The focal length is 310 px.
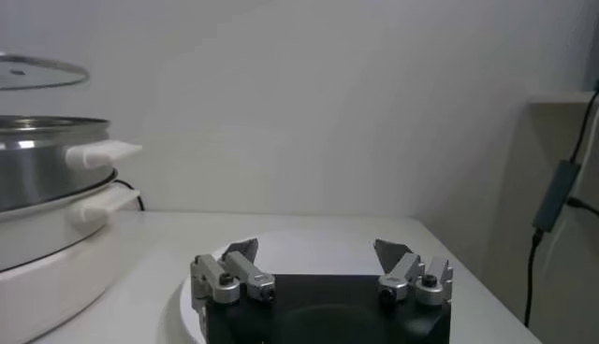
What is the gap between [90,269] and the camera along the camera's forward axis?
351 millimetres

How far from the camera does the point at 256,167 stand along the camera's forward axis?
66.4 centimetres

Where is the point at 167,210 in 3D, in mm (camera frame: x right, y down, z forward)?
(-308, 85, 693)

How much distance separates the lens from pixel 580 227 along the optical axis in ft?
2.081

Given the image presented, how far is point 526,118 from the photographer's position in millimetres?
633

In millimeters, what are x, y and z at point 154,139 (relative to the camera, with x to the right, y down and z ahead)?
(-321, -73, 662)

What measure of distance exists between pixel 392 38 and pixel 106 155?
53.3 centimetres

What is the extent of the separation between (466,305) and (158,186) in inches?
24.54

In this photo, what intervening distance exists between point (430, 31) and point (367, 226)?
0.406 metres

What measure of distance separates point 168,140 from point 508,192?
2.468 ft

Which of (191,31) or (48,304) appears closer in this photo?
(48,304)

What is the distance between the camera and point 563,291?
662 millimetres

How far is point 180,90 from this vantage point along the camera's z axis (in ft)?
2.130

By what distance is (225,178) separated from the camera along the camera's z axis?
2.205ft

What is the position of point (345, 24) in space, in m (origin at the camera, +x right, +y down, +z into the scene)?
(0.083, -0.290, 0.595)

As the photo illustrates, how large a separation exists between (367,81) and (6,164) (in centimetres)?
55.4

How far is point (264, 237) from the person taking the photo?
0.523 metres

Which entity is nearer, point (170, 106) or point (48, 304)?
point (48, 304)

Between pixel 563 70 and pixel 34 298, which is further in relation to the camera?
pixel 563 70

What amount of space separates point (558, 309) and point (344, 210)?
0.519m

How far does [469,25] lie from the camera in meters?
0.591
